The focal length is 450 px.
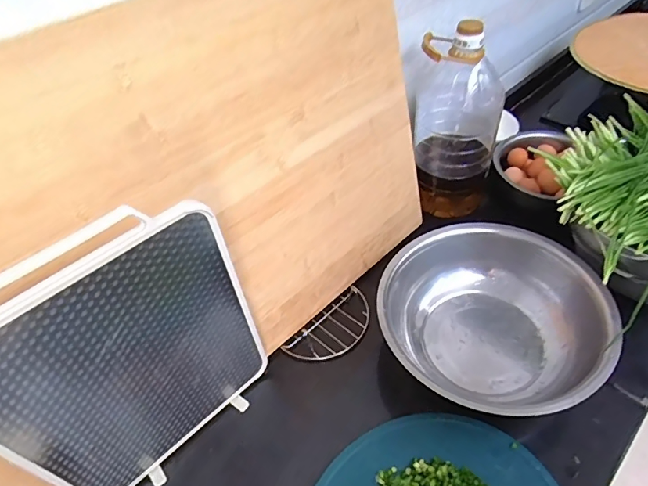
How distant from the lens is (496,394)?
2.108ft

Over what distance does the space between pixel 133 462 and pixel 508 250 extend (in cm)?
64.9

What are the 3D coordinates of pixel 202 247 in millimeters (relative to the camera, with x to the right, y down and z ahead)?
(-132, 6, 502)

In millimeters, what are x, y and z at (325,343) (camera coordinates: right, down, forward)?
(4, 170, 748)

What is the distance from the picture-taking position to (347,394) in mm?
680

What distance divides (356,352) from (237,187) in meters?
0.32

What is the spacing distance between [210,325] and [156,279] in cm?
12.0

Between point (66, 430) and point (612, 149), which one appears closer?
point (66, 430)

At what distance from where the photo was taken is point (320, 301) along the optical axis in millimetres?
772

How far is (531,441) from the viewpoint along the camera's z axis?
1.947ft

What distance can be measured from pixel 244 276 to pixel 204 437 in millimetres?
245

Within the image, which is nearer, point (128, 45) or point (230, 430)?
point (128, 45)

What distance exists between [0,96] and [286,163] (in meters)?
0.32

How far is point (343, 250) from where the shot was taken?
2.531ft

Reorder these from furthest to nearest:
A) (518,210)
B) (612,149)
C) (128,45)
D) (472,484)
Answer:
(518,210) > (612,149) > (472,484) > (128,45)

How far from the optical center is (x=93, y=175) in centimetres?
48.3

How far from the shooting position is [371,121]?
0.72m

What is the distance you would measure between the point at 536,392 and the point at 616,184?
342mm

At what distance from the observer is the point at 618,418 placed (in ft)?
1.98

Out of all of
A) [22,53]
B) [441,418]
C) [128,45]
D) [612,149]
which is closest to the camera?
[22,53]

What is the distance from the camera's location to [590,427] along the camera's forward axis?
1.977 ft

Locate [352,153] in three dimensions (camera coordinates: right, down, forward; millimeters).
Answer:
(46, -138, 714)

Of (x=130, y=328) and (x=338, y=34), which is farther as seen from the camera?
(x=338, y=34)
